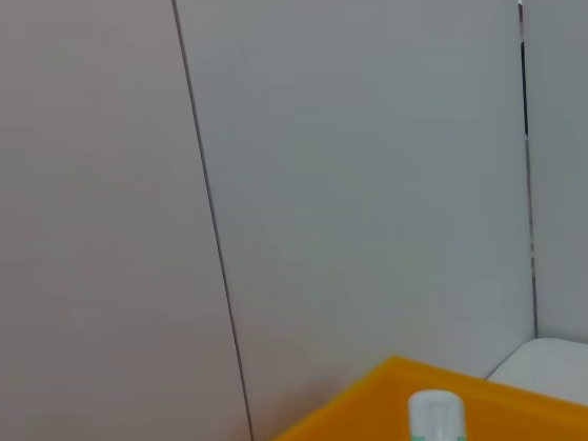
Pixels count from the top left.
| the point at <520, 395> depth from viewpoint | 36.9 centimeters. |
| the point at <516, 81> z distance from camera | 62.3 centimeters. |
| less depth (the point at <539, 343> vs the point at <345, 304>) | The point at <345, 304>. |
| the point at <560, 120>/the point at <69, 187> farther from lens | The point at <560, 120>. |
